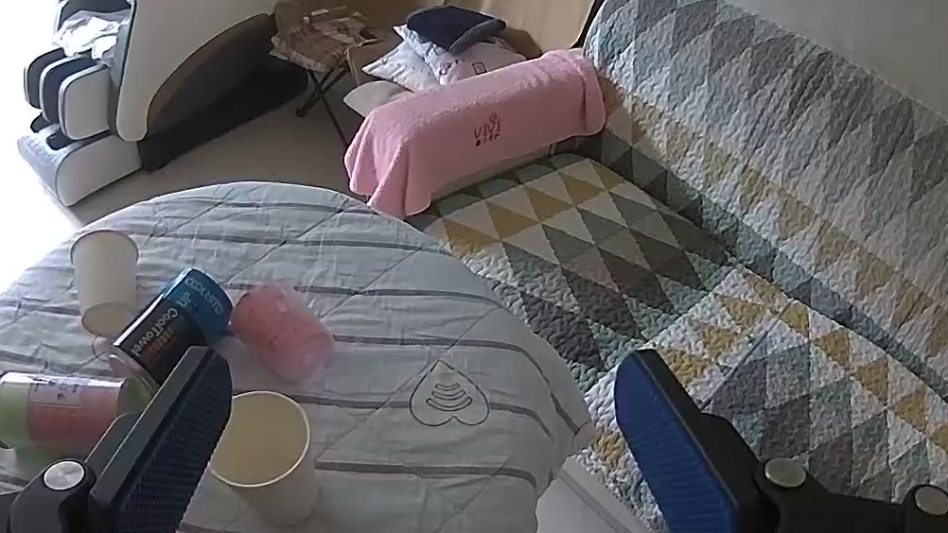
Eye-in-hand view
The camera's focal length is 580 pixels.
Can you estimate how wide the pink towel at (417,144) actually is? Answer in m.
0.198
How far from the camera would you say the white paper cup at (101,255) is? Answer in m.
0.502
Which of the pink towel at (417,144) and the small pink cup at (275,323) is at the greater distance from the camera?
pink towel
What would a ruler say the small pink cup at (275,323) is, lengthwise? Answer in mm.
89
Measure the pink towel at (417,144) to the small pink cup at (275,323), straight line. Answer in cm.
70.1
